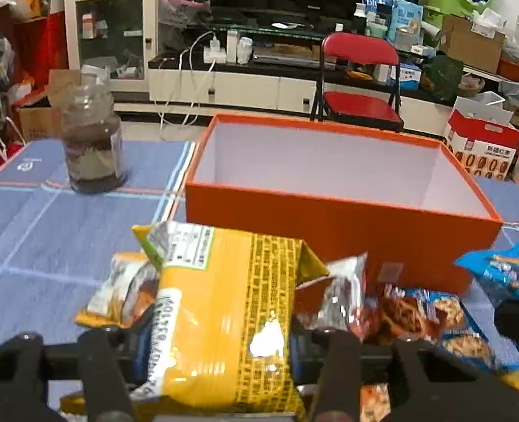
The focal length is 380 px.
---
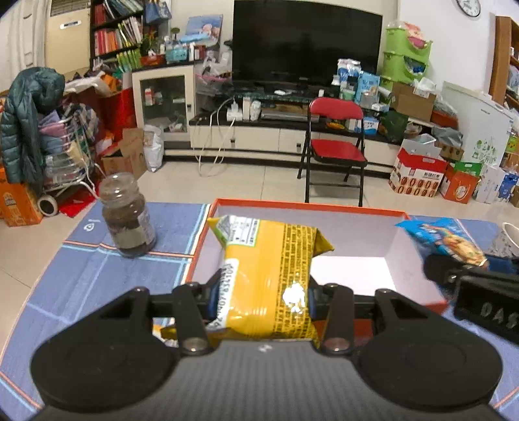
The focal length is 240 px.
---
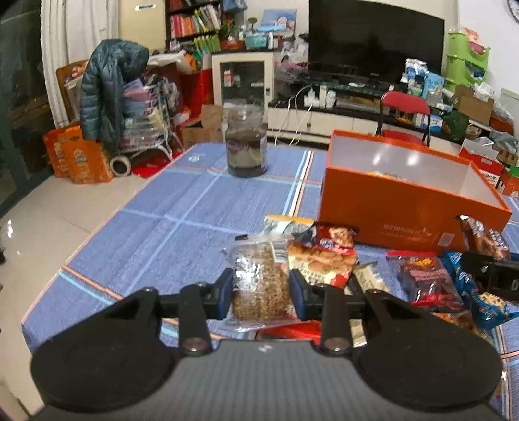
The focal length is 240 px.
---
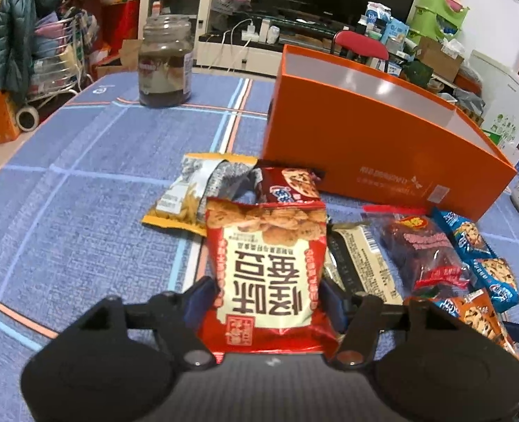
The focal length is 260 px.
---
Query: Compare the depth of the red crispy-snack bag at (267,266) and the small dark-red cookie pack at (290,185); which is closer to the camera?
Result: Closer: the red crispy-snack bag
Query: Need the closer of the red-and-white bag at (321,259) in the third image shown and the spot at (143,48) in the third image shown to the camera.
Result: The red-and-white bag at (321,259) in the third image shown sits closer.
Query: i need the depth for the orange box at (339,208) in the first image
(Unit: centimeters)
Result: It's roughly 29.0 centimeters from the lens.
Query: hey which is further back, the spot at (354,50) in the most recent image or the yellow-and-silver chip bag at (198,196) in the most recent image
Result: That would be the spot at (354,50) in the most recent image.
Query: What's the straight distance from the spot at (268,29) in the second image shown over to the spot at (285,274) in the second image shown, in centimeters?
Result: They're about 172.8 centimeters apart.
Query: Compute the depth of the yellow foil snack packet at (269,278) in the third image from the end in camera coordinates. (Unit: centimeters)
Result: It's 11.2 centimeters away.
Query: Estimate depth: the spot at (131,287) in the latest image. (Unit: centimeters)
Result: It's 15.4 centimeters away.
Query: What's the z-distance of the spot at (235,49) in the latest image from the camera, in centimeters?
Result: I'd estimate 125.8 centimeters.
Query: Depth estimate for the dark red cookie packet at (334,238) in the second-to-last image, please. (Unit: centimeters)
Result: Roughly 28.1 centimeters from the viewpoint.
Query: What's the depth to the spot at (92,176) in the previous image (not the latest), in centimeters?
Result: 126.4 centimeters.
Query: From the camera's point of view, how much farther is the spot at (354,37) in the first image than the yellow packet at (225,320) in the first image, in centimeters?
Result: It's 115.2 centimeters farther away.
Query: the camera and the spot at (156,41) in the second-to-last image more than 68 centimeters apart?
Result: yes
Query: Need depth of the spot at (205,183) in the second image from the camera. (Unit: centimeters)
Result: Depth: 135.6 centimeters.
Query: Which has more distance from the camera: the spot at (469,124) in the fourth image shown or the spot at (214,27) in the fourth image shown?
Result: That would be the spot at (214,27) in the fourth image shown.
